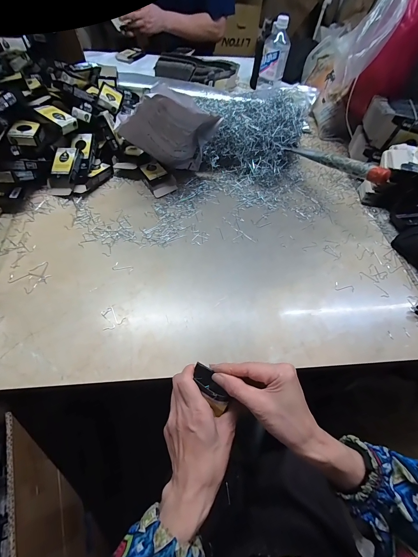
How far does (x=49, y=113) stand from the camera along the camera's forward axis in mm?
505

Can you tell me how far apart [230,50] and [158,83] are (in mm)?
1703

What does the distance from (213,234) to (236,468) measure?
0.465 m

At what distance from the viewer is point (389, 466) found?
26.3cm

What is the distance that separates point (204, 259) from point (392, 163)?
1.443 ft

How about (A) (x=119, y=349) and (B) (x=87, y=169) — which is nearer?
(A) (x=119, y=349)

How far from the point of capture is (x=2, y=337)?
0.374 meters

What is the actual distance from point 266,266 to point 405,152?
385mm

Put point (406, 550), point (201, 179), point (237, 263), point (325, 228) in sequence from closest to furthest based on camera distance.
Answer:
point (406, 550) < point (237, 263) < point (325, 228) < point (201, 179)

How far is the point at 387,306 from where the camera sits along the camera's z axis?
44.7cm

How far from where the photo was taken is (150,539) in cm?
24.4

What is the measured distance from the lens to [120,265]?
0.457m

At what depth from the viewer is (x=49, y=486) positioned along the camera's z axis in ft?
1.319

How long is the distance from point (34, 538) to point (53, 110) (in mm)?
709

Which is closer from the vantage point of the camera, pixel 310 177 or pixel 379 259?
pixel 379 259

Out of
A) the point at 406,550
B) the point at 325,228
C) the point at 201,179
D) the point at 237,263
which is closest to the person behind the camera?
the point at 406,550

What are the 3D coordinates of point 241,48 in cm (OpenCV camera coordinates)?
(24.6, -176.7, 193.9)

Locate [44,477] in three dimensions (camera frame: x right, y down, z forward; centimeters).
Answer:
(-25.7, 31.2, 39.7)

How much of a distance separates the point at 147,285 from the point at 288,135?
46.5 centimetres

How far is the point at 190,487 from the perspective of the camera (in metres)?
0.261

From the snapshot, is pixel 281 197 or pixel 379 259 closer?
pixel 379 259

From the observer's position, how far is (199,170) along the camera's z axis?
1.984 feet

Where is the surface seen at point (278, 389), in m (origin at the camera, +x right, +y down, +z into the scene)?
(0.073, 0.117, 0.267)
